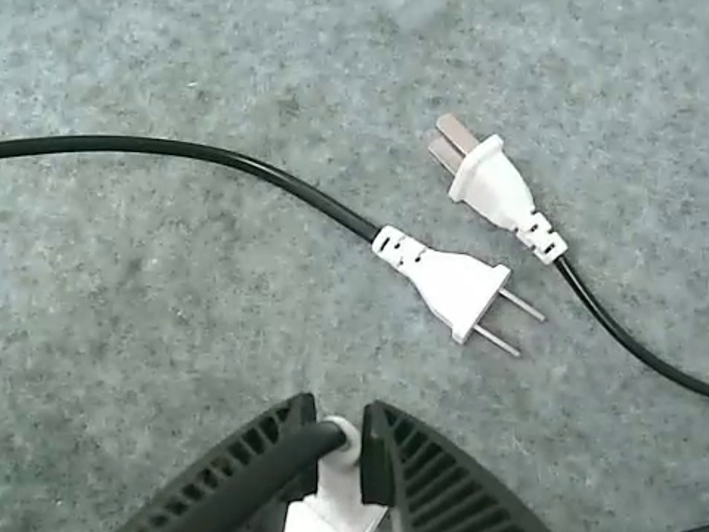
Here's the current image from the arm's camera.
Operator: Give me the direct distance from the point at (48, 49) to the short-corded plug at (466, 293). Use a full sentence.
Robot: A straight line from the point at (48, 49) to the short-corded plug at (466, 293) would be 17.2 cm long.
Operator: Is it the point at (48, 49) or the short-corded plug at (466, 293) that's farther from the camera? Use a full sentence.
Robot: Between the point at (48, 49) and the short-corded plug at (466, 293), the object deeper in the scene is the point at (48, 49).
Operator: Range to the point at (346, 126)? Use a full sentence.
Robot: The z-distance from the camera to the point at (346, 126) is 22.3 cm.
Operator: Estimate the camera's range to the point at (146, 158). Use a full sentence.
Robot: The camera is separated from the point at (146, 158) by 22.4 cm.
